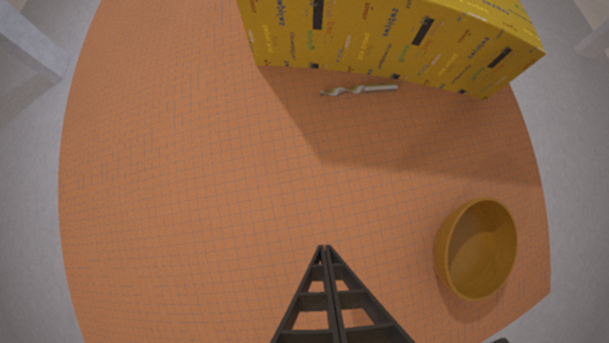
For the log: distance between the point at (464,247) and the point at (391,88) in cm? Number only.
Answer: 14.0
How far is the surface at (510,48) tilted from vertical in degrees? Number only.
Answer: 0
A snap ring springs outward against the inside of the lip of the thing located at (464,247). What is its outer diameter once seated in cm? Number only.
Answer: 7.1
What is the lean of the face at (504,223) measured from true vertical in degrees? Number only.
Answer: 8
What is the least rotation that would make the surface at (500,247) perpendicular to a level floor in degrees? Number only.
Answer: 14
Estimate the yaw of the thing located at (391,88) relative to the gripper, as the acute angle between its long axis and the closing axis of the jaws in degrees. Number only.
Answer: 8
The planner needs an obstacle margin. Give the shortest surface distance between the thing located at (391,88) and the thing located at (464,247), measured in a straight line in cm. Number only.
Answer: 10.3
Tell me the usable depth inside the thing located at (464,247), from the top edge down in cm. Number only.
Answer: 2.5
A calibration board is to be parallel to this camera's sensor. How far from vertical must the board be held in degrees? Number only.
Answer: 79
